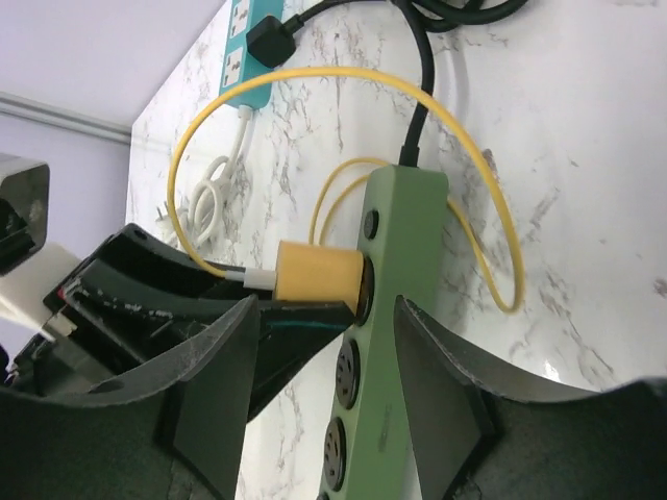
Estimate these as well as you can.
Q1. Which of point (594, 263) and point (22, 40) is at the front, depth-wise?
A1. point (594, 263)

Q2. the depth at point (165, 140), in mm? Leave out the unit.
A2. 618

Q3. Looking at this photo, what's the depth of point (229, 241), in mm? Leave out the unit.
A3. 421

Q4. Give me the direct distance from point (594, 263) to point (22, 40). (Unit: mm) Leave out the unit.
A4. 737

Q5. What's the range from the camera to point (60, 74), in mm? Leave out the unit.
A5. 638

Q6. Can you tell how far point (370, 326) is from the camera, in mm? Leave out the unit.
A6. 194

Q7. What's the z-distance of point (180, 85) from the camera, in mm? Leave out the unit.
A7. 590

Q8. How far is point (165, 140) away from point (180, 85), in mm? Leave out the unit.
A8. 84

